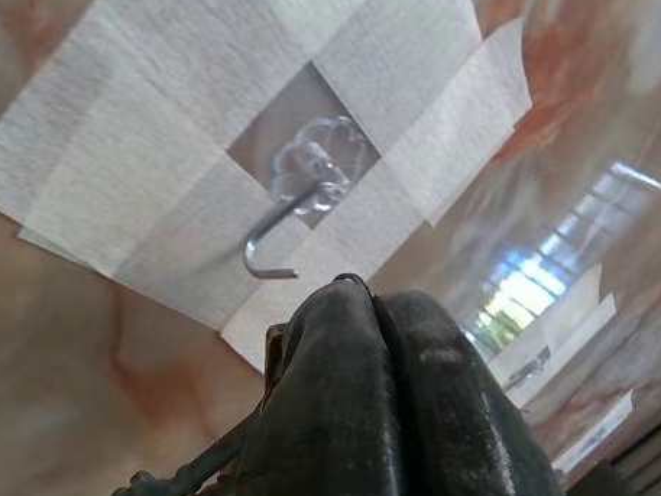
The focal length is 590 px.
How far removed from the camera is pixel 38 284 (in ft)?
0.36

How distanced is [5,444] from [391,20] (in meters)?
0.13

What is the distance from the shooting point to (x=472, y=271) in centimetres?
20.5

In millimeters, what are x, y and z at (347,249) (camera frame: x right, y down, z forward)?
(4, 0, 156)

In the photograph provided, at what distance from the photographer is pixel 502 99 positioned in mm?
156

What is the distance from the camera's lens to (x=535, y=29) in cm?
14.8

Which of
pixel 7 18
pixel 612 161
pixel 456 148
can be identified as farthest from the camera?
pixel 612 161

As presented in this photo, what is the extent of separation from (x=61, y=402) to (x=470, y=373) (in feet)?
0.34

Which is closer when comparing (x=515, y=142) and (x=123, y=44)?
(x=123, y=44)

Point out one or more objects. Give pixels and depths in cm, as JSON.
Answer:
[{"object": "small metal hook", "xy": [269, 223], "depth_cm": 13.4}]

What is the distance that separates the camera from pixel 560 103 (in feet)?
0.57

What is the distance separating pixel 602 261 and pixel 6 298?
9.85 inches

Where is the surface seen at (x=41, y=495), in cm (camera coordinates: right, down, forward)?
(-7.6, 6.5, 14.6)

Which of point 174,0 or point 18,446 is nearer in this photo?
point 174,0

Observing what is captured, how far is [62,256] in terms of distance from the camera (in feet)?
0.36

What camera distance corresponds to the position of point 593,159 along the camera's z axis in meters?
0.21

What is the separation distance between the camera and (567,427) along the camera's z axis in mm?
459

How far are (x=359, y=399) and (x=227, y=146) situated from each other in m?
0.07
